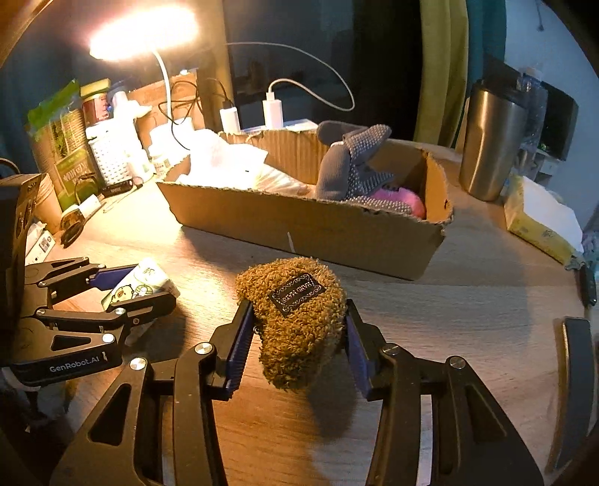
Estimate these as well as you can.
<question>Find the distance between the spot at (282, 365) and the camera.</question>
<answer>about 3.5 in</answer>
<question>What distance is there between the spot at (374, 256) and the spot at (282, 365)?</question>
<answer>about 4.3 in</answer>
<question>Camera-to-spot at (358, 438) range?</question>
<answer>about 3.8 in</answer>
<question>Quick sanity check: the spot at (427, 147) more than 27 in out from the camera? Return a boolean.</question>
<answer>false</answer>
